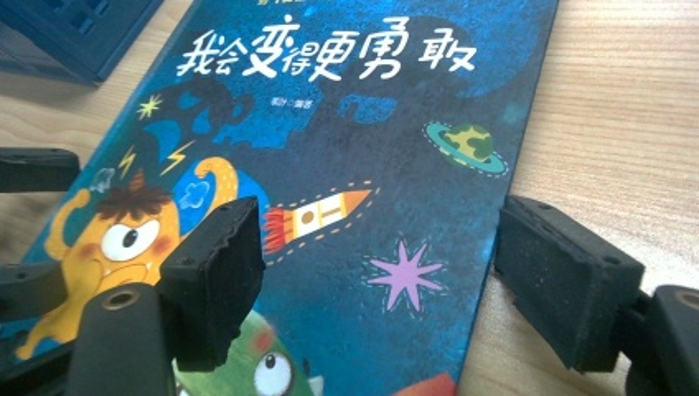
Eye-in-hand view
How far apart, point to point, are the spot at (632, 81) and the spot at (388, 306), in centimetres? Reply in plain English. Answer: Between the spot at (632, 81) and the spot at (388, 306), the distance is 11.1 centimetres.
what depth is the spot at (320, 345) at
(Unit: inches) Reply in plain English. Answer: The distance between the lens and the spot at (320, 345) is 3.7 inches.
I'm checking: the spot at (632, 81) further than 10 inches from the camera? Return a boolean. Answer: False
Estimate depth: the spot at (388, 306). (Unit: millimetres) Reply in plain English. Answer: From the viewpoint of this photo, the spot at (388, 306) is 93 millimetres away.
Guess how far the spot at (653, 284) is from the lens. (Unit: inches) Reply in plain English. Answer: The spot at (653, 284) sits 3.7 inches from the camera.
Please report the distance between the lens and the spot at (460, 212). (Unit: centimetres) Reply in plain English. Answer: In this image, the depth of the spot at (460, 212) is roughly 9.7 centimetres.
